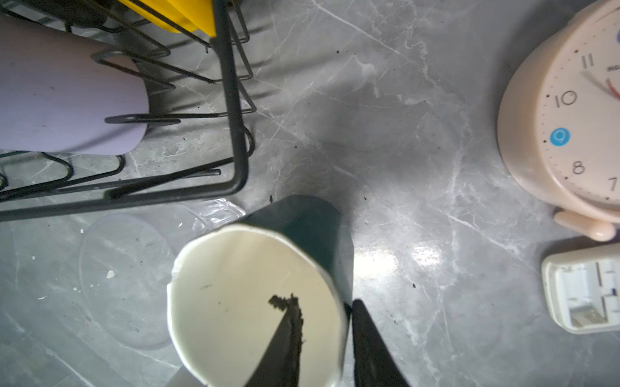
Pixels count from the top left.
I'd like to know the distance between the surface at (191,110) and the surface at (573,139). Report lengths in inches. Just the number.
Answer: 11.4
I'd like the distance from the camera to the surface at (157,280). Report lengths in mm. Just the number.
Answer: 243
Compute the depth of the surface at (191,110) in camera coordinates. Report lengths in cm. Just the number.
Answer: 20.6
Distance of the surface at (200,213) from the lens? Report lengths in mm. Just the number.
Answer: 221
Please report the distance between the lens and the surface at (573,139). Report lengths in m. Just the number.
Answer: 0.131
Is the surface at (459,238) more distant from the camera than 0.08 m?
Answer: yes
